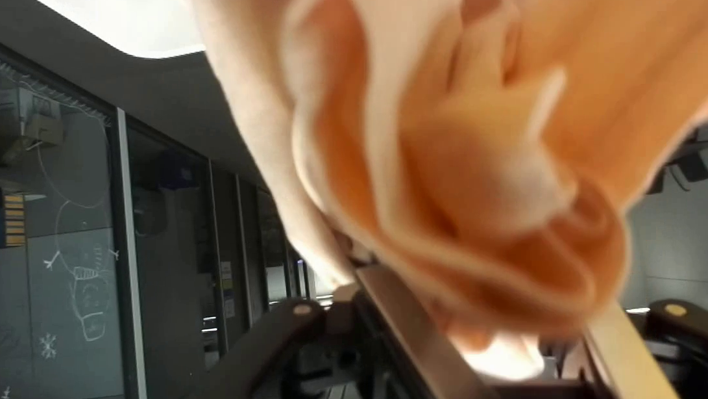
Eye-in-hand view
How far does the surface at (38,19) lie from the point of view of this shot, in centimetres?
226.3 cm or so.
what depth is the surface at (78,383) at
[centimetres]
The surface at (78,383) sits about 270.6 cm away.
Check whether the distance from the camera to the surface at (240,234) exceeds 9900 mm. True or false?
false
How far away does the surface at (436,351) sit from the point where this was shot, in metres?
0.093 m from the camera.
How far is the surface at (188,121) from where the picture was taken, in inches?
The surface at (188,121) sits about 142.7 in away.
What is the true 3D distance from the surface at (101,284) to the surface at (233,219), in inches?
I'd say 71.6 in.
